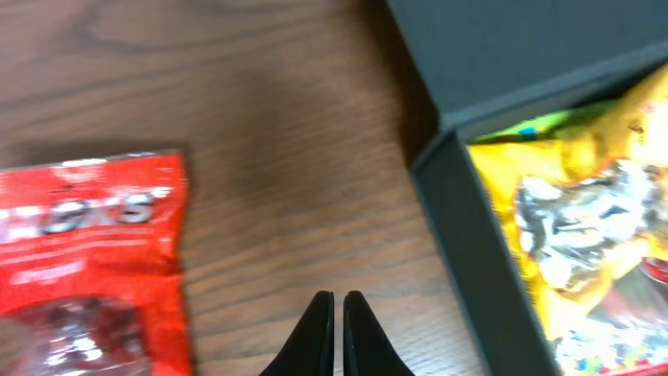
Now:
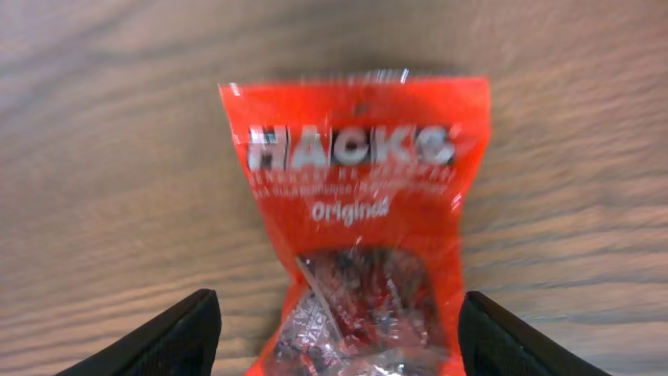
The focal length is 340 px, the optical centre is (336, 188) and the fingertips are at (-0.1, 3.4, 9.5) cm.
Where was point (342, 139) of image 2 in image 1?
[54, 214]
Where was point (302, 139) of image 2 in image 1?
[16, 218]
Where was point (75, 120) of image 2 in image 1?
out of view
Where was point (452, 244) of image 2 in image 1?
[164, 281]
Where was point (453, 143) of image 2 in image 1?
[152, 206]
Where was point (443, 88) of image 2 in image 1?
[138, 166]
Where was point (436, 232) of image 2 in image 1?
[140, 275]
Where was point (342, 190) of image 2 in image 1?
[48, 256]
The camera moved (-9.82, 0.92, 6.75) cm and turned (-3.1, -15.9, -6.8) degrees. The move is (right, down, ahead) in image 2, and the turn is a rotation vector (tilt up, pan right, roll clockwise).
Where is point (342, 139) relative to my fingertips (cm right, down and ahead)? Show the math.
Same point in image 1: (54, 214)
Lens distortion: small
Corrected for the turn = (54, 214) rotated by (3.1, 15.9, 6.8) degrees = (186, 170)
Parallax in x = 186 - 342 = -156 px
Pixels from centre = 186 - 336 = -150 px
Depth = (focal length * move right - pixels from centre * move ahead) / parallax = (340 * (-9.82) - (-150) * 6.75) / (-156) = (-3338.8 - (-1012.5)) / (-156) = -2326.3 / (-156) = 14.9 cm
Right of the camera = (x - centre x) * depth / focal length = (342 - 336) * 14.9 / 340 = 0.3 cm
Down from the camera = (y - centre y) * depth / focal length = (139 - 188) * 14.9 / 340 = -2.1 cm
Offset = (right, down, depth) - fingertips = (0.3, -2.1, 14.9) - (-0.1, 3.4, 9.5) = (0.4, -5.5, 5.4) cm
If I closed now, would that point be between the fingertips? no
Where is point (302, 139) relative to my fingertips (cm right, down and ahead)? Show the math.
Same point in image 1: (16, 218)
Lens distortion: small
Corrected for the turn = (16, 218) rotated by (3.1, 15.9, 6.8) degrees = (160, 170)
Parallax in x = 160 - 302 = -142 px
Pixels from centre = 160 - 336 = -176 px
Depth = (focal length * move right - pixels from centre * move ahead) / parallax = (340 * (-9.82) - (-176) * 6.75) / (-142) = (-3338.8 - (-1188)) / (-142) = -2150.8 / (-142) = 15.1 cm
Right of the camera = (x - centre x) * depth / focal length = (302 - 336) * 15.1 / 340 = -1.5 cm
Down from the camera = (y - centre y) * depth / focal length = (139 - 188) * 15.1 / 340 = -2.2 cm
Offset = (right, down, depth) - fingertips = (-1.5, -2.2, 15.1) - (-0.1, 3.4, 9.5) = (-1.4, -5.6, 5.6) cm
If I closed now, would that point be between the fingertips? no
